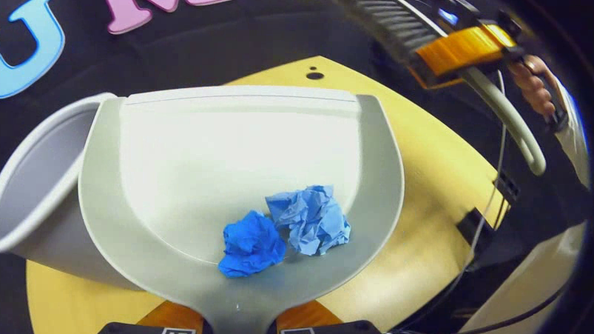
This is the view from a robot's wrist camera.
1. Range to the spot at (283, 152)?
0.162 m.
2. Range to the pale grey dustpan near (237, 145)?
0.155 m.
3. Range to the spot at (211, 142)?
0.151 m.
4. Range to the spot at (194, 208)?
0.140 m.
5. Range to the spot at (245, 105)?
0.154 m.
